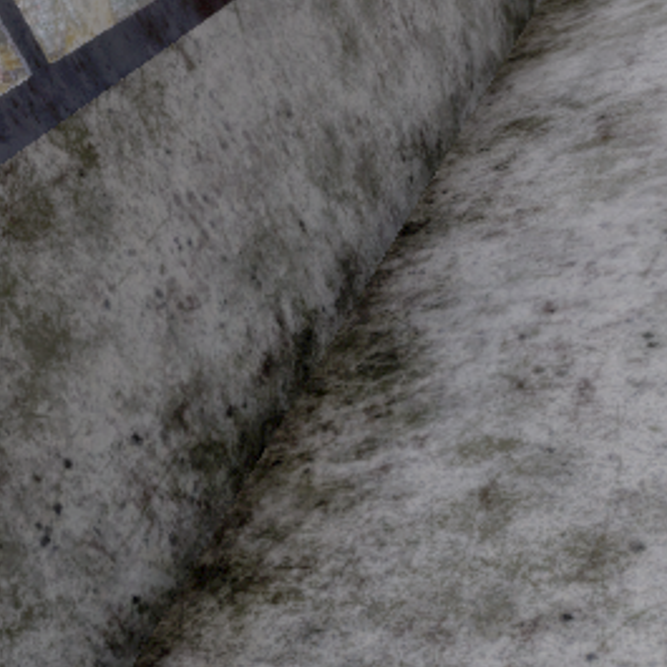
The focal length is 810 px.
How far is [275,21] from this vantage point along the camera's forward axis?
2250 millimetres

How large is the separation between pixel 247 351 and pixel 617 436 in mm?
876

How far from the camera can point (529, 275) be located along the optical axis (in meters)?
2.17

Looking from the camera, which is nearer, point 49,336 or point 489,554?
point 489,554

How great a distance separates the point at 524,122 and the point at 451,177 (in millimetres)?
419

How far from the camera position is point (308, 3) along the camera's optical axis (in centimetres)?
241

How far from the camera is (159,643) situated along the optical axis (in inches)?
59.1

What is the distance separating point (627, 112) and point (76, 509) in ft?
7.51

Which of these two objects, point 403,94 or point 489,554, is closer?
point 489,554

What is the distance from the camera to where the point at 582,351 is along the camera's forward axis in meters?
1.79

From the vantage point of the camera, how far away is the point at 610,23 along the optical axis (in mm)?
3789

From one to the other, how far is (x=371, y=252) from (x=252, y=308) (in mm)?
674

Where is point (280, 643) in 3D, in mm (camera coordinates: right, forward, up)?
(-95, 1378, -559)

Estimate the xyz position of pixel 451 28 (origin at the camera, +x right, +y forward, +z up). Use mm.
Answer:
(470, 3369, 1112)

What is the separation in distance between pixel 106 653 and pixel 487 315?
1.21 m

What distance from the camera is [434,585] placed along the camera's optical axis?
1357 mm

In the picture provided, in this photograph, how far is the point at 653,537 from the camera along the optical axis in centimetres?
126

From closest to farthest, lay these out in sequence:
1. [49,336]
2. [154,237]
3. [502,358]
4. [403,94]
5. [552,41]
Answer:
[49,336], [154,237], [502,358], [403,94], [552,41]

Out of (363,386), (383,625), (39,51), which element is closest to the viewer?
(383,625)

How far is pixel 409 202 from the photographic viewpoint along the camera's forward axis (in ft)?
9.34

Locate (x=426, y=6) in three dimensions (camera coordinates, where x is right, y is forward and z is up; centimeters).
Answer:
(35, 316, 111)

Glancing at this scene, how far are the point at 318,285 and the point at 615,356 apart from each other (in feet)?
2.80

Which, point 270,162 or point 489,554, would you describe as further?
point 270,162
